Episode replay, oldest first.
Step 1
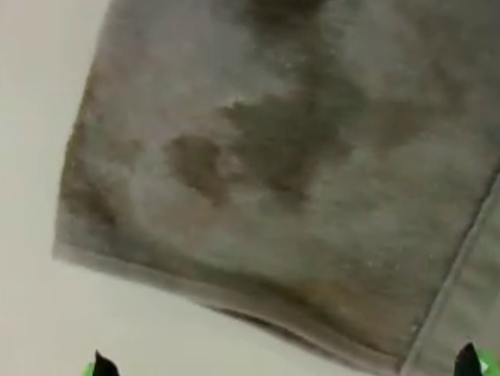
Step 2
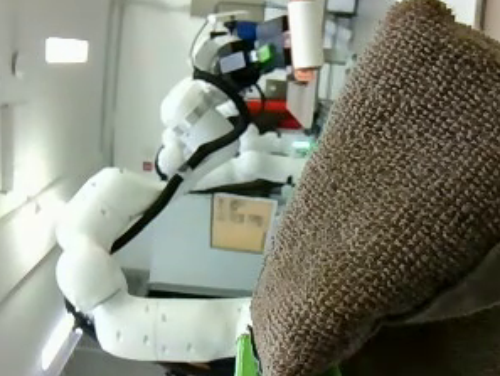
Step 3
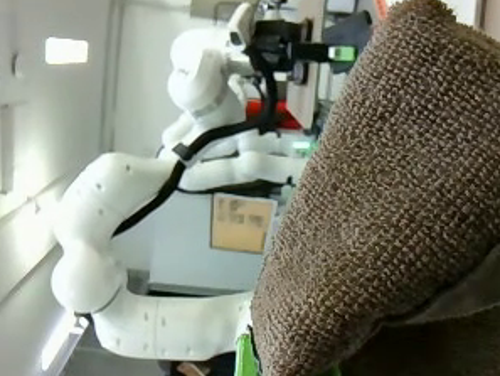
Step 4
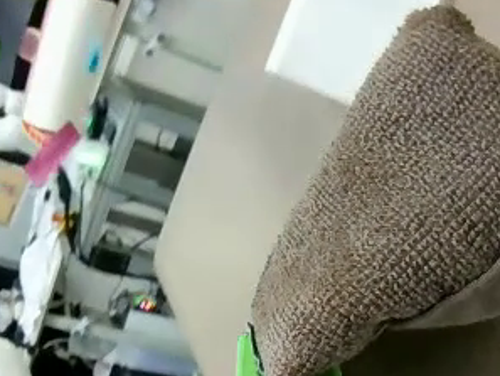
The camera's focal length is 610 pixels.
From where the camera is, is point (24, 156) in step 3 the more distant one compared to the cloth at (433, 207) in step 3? yes
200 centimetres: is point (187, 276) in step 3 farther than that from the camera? yes
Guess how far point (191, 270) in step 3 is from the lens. The camera is 556.7 centimetres from point (191, 270) in step 3.
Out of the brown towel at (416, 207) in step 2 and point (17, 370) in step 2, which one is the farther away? Point (17, 370) in step 2 is further.
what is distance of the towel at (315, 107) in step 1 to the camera I'd estimate 20.4 centimetres.
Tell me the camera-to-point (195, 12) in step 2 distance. 542.5 centimetres from the camera.
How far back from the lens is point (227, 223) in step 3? It's 342.8 centimetres away.
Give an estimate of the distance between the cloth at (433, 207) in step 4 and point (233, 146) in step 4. Just about 66.4 centimetres.
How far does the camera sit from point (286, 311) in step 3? The camera is 11.3 centimetres from point (286, 311) in step 3.
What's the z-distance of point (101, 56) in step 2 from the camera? About 538.6 centimetres.
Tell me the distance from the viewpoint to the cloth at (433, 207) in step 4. That's 11.0 centimetres.
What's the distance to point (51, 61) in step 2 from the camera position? The camera is 426.8 centimetres from point (51, 61) in step 2.
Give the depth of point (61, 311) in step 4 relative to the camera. Maybe 230.0 centimetres.
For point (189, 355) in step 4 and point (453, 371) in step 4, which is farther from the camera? Point (189, 355) in step 4 is farther.
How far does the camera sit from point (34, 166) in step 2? Somewhere near 416.5 centimetres.
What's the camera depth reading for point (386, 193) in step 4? Close to 11.5 centimetres.
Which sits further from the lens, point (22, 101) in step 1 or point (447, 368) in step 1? I think point (22, 101) in step 1.
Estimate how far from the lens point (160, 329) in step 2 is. 105.4 centimetres.
